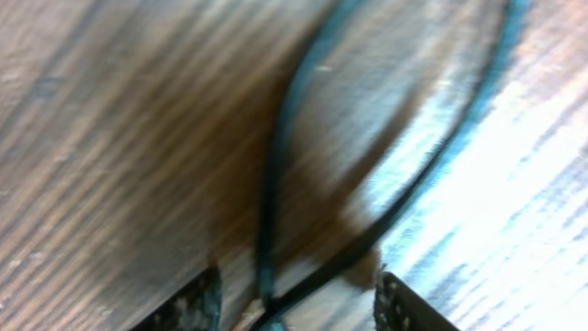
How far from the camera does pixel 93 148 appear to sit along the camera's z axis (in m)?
0.079

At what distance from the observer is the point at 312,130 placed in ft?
0.263

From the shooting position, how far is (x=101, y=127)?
0.254 ft

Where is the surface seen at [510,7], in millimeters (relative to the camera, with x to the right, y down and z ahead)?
(48, -35, 72)

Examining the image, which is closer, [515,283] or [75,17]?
[75,17]

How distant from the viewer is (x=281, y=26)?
0.071 m

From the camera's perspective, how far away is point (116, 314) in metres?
0.097

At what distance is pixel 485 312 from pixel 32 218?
0.445 feet

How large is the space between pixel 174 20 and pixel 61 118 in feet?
0.115

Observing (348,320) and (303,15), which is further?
(348,320)

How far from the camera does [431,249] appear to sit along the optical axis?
0.310 feet

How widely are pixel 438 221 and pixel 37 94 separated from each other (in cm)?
10.4

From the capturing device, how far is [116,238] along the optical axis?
88mm

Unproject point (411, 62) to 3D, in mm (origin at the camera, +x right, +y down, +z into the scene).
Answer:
(27, -24, 75)

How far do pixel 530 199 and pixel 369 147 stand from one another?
0.166ft

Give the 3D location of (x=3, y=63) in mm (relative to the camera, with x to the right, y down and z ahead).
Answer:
(-62, -22, 71)

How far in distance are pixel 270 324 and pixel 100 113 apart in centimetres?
7.6

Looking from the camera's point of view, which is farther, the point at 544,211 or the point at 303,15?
the point at 544,211

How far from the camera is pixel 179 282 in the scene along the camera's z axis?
9.4 centimetres

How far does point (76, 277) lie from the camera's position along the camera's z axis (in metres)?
0.092

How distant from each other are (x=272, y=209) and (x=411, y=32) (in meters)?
0.054
